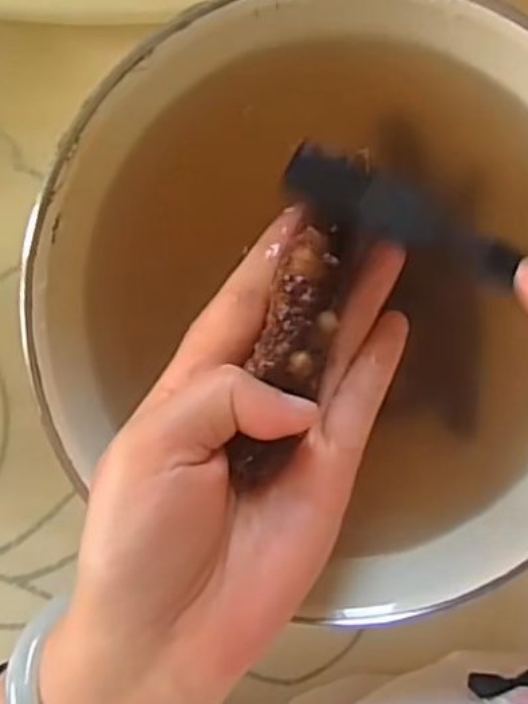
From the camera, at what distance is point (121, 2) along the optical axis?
0.263 meters

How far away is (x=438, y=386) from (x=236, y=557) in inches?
4.51

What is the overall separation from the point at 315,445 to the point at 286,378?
0.024 meters

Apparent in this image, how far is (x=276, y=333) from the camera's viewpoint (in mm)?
243

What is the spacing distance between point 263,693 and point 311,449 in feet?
0.548

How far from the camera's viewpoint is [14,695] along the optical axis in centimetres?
24.0

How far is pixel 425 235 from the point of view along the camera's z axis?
0.296m

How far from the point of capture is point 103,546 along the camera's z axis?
0.218m

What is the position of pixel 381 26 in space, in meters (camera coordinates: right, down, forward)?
(0.037, -0.100, 0.238)

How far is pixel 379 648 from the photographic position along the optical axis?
1.159 feet

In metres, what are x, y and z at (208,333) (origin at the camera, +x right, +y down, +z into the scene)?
(-0.017, -0.006, 0.252)

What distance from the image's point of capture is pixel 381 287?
262 millimetres

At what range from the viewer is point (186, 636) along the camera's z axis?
0.723 feet

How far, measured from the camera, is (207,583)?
8.89 inches

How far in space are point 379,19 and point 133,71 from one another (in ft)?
0.249

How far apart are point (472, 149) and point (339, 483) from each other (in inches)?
5.25

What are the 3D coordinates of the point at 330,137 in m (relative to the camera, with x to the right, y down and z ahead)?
(0.026, -0.080, 0.290)
